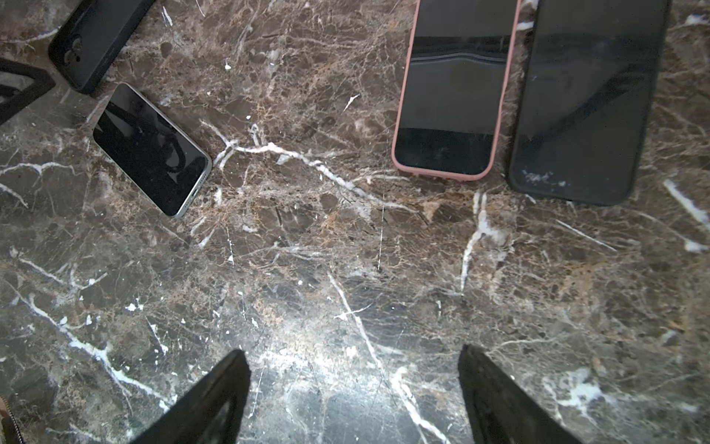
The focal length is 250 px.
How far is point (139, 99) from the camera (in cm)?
25.9
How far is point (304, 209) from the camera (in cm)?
22.0
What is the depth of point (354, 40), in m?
0.22
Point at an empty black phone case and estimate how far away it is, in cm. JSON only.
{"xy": [91, 38], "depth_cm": 29.3}
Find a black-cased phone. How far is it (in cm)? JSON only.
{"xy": [583, 100], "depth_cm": 16.6}
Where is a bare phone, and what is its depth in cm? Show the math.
Position in the image: (152, 150)
Edges: (126, 175), (174, 124)
Span in pixels = √((174 - 126)² + (175 - 124)²) = 70 px
Real span ≈ 7.4 cm
Distance = focal length × real span / span in pixels = 250 × 7.4 / 70 = 26.4 cm
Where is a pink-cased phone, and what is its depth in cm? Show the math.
Position in the image: (453, 96)
Edges: (404, 76), (504, 93)
Span in pixels = √((504 - 404)² + (93 - 76)²) = 101 px
Real span ≈ 7.3 cm
Distance = focal length × real span / span in pixels = 250 × 7.3 / 101 = 18.1 cm
